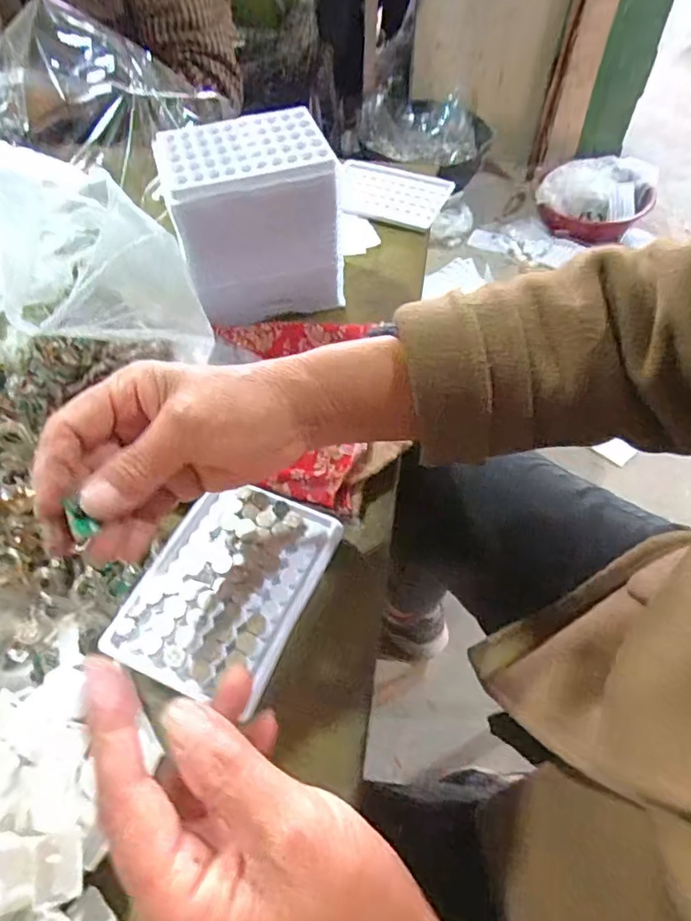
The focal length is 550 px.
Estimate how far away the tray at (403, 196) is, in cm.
59.8
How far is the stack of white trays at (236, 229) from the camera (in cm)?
45.8
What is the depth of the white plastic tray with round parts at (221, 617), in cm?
33.3
